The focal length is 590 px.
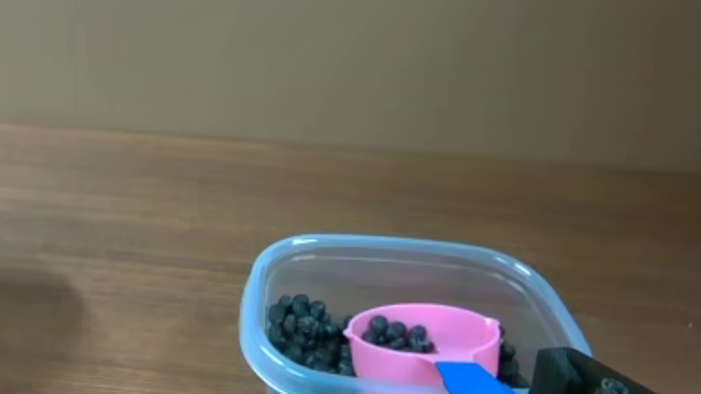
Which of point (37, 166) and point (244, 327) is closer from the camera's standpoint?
point (244, 327)

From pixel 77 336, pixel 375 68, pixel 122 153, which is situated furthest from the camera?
pixel 375 68

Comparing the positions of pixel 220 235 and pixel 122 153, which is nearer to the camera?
pixel 220 235

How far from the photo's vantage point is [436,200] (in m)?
0.560

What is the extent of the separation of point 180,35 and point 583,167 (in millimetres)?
447

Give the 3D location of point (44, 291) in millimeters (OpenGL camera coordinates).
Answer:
(-205, -64, -373)

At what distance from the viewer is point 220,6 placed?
1.823 feet

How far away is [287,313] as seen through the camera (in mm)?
327

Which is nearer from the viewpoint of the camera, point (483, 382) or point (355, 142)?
point (483, 382)

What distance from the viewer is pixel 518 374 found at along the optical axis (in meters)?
0.331

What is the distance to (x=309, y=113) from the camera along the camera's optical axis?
620mm

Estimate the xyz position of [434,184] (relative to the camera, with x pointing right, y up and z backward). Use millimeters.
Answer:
(79, 13, -590)

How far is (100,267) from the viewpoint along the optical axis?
405 millimetres

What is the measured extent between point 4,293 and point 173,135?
28.2cm

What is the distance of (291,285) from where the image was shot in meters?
0.337

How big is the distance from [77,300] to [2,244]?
95 mm

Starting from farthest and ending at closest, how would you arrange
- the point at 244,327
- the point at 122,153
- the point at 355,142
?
the point at 355,142, the point at 122,153, the point at 244,327

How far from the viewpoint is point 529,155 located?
0.666 meters

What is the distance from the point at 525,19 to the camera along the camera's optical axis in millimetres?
591

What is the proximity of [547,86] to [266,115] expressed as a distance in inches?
11.37

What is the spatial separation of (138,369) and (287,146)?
33.5cm

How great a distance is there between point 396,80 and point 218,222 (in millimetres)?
248

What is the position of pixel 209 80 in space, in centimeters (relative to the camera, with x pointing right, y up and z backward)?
(-14.6, 12.1, -59.2)
